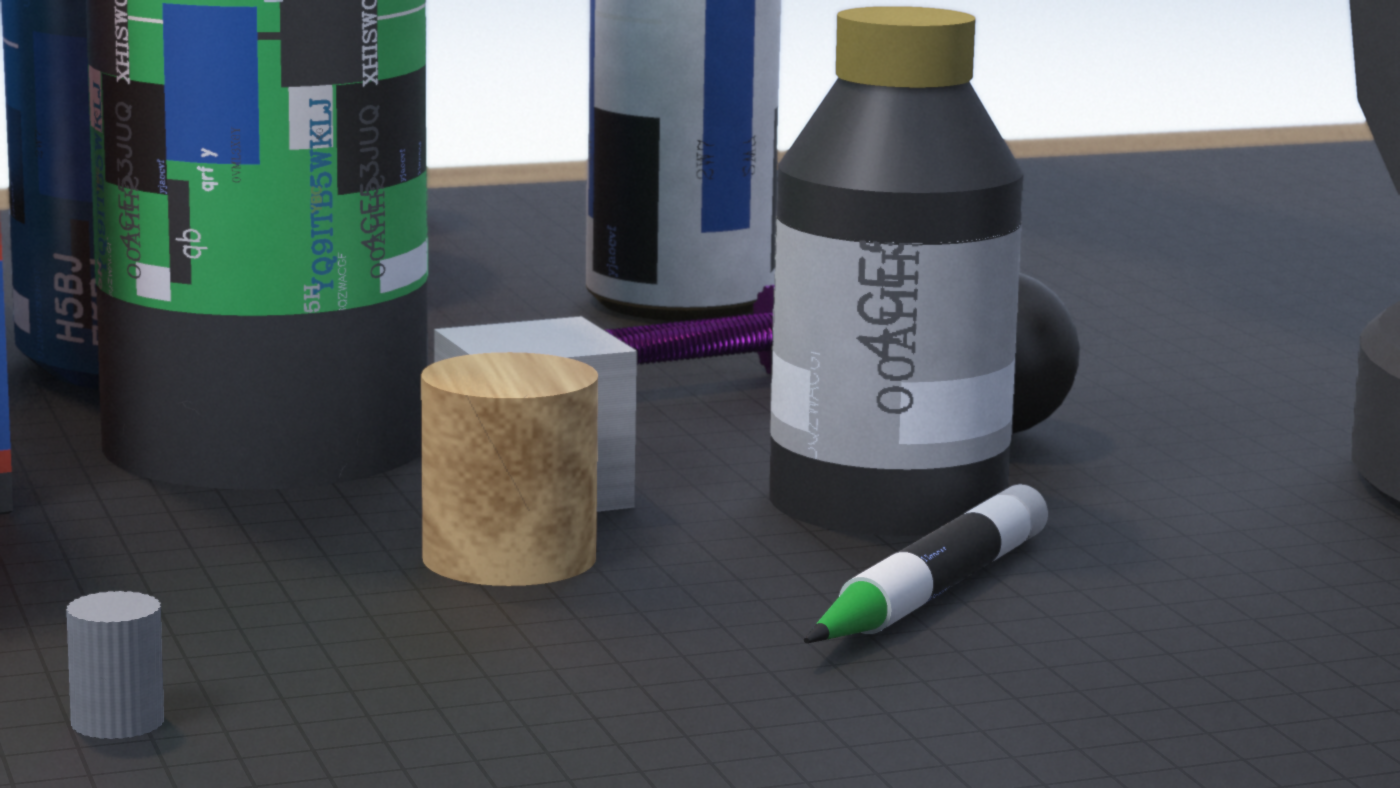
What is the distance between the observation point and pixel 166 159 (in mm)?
655

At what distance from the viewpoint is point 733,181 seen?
81.8 cm

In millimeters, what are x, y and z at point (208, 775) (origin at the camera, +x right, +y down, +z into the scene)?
(-84, 65, 515)

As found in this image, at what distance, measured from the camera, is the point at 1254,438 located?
728 millimetres

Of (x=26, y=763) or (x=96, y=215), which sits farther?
(x=96, y=215)

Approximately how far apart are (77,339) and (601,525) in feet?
0.538

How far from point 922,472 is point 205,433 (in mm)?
159

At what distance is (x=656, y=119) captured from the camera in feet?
2.660

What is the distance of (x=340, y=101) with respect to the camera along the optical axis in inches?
25.82

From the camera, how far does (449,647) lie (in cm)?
57.8

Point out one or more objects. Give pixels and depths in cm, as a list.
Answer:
- bottle (895, 285): 63.5 cm
- cylinder (509, 468): 60.6 cm

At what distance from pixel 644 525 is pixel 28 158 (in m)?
0.195

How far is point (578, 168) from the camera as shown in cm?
552.6

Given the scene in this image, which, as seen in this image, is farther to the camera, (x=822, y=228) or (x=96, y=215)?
(x=96, y=215)

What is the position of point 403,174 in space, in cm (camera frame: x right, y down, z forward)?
(-6.6, -4.9, 67.5)

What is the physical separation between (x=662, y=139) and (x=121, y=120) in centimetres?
19.1

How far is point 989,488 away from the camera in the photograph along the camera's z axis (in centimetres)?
65.7

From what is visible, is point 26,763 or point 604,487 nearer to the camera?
point 26,763
